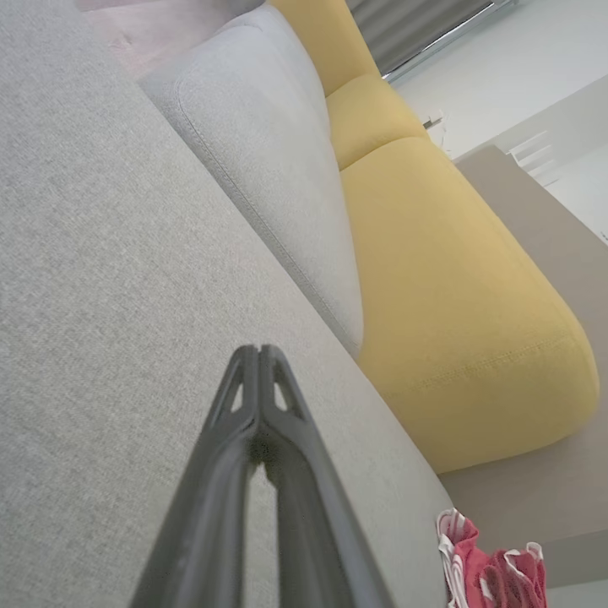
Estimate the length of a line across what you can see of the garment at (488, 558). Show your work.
True span ≈ 10.1 cm
Edge pixels: (442, 558), (543, 558)
Apparent span = 543 − 442 = 101 px
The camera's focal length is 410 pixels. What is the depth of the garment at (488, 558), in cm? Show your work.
Distance from the camera = focal length × true span / apparent span = 410 × 10.1 / 101 = 41.0 cm
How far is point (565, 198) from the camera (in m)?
1.62
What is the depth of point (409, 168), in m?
1.27
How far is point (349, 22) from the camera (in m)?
2.38
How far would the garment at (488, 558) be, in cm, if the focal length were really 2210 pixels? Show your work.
Distance from the camera = focal length × true span / apparent span = 2210 × 10.1 / 101 = 221.0 cm
